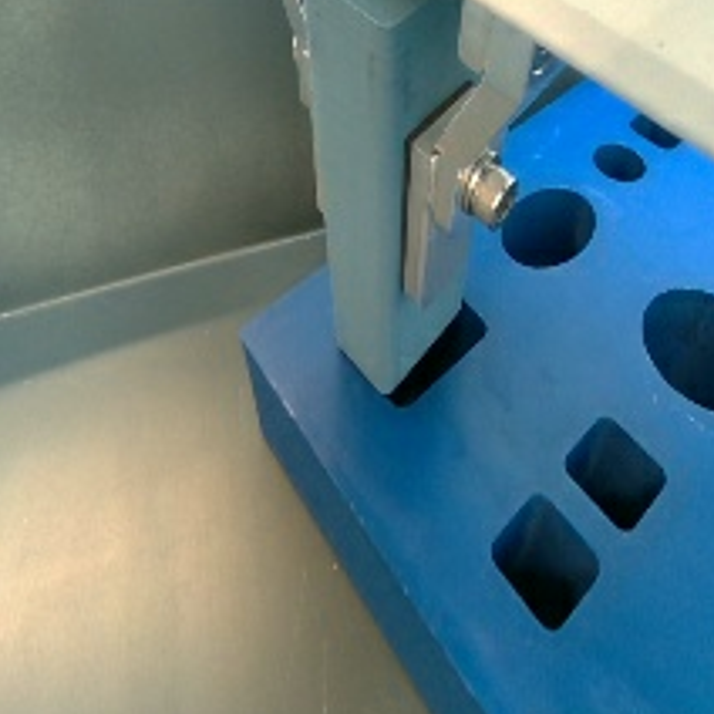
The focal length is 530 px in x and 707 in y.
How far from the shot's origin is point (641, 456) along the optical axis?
0.162 meters

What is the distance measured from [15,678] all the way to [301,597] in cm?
9.9

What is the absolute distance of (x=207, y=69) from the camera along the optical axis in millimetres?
249

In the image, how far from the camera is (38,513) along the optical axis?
0.706 ft

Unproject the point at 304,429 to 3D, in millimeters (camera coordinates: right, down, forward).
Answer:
(-17, 17, 170)

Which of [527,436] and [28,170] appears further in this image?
[28,170]

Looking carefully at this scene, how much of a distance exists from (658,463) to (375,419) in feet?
0.285

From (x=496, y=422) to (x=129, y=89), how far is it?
20.3 centimetres

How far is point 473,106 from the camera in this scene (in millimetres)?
104

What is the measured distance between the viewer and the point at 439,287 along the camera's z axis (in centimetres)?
15.0

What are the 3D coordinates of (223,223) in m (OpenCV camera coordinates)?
(-0.071, -0.054, 0.281)

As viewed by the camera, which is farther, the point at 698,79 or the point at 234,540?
the point at 234,540

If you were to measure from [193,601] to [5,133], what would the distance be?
18.3 cm

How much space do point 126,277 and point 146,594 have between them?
0.136 m

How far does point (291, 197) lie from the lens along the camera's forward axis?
0.285m

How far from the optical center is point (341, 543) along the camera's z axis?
18.5cm

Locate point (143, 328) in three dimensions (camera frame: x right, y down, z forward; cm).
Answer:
(-10.6, -1.1, 26.2)

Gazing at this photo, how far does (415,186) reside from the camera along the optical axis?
122mm

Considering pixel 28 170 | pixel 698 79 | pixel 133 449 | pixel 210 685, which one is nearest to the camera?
pixel 698 79

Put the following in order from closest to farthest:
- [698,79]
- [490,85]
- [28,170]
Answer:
1. [698,79]
2. [490,85]
3. [28,170]

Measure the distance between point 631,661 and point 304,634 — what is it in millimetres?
105

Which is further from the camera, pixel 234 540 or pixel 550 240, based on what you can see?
pixel 550 240

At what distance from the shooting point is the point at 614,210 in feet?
0.705
